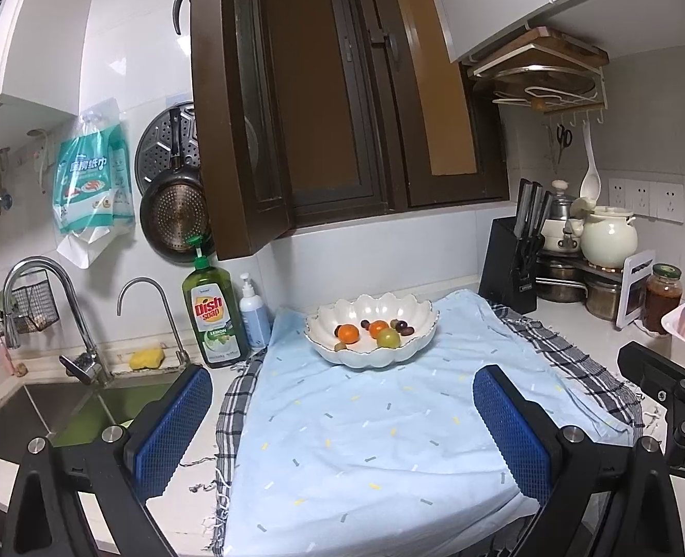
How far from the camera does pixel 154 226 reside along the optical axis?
2.111 feet

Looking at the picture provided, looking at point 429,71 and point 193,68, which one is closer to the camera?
point 193,68

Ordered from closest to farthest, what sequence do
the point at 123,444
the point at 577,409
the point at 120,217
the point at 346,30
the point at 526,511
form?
1. the point at 123,444
2. the point at 526,511
3. the point at 577,409
4. the point at 120,217
5. the point at 346,30

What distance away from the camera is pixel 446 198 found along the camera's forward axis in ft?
2.849

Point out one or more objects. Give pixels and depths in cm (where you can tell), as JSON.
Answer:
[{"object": "sink", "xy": [36, 416]}, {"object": "light blue cloth", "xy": [372, 442], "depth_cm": 41.2}, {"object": "green fruit", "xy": [388, 337], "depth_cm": 63.4}, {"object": "open dark cabinet door", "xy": [238, 106], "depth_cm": 43.9}, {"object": "white scalloped bowl", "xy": [372, 308], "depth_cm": 79.1}, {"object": "pump bottle", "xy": [254, 313], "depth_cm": 70.7}]

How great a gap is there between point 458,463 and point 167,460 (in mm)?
381

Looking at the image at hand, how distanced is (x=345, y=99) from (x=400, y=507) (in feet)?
3.134

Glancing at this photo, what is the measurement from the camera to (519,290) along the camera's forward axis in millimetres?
696

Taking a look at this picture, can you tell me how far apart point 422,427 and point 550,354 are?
318mm

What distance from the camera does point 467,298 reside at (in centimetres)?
78.9

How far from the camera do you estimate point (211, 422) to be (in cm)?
48.4

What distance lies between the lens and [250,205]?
1.574 feet

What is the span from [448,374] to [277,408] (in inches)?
12.18

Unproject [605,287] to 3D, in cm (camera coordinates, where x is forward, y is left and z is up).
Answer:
(56.0, -62.1, -2.3)

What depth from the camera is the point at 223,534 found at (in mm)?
266

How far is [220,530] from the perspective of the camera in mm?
270

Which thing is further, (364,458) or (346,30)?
(346,30)

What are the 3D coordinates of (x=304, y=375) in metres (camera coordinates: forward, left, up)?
(0.608, 0.075, -0.193)
